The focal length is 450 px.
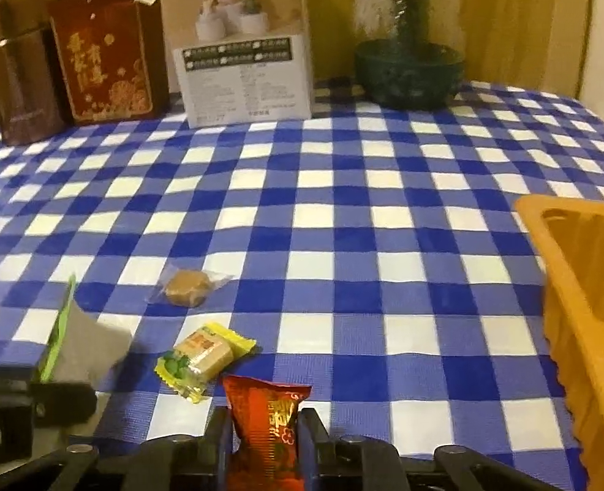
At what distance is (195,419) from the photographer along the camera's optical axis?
0.191m

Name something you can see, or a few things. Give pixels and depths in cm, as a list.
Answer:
- red snack packet [266,437]: 12.7 cm

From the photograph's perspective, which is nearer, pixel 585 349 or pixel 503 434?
pixel 585 349

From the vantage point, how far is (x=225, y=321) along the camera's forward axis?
0.788 feet

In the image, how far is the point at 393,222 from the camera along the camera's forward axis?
0.309 m

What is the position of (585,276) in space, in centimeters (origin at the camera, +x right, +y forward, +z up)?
(15.4, 21.4, -1.1)

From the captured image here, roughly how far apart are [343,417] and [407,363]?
0.044m

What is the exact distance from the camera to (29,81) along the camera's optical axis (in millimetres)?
449

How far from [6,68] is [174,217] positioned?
0.331 m

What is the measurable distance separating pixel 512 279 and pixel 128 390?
226mm

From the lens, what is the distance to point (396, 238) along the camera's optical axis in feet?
0.967

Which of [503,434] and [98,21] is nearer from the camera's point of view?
[503,434]

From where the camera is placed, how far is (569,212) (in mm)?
204

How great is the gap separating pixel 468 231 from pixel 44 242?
309 mm

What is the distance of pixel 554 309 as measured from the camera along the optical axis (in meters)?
0.197

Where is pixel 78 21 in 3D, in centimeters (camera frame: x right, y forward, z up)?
(-23.7, 42.1, 25.8)

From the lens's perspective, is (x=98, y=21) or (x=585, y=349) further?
(x=98, y=21)

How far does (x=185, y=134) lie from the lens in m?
0.457
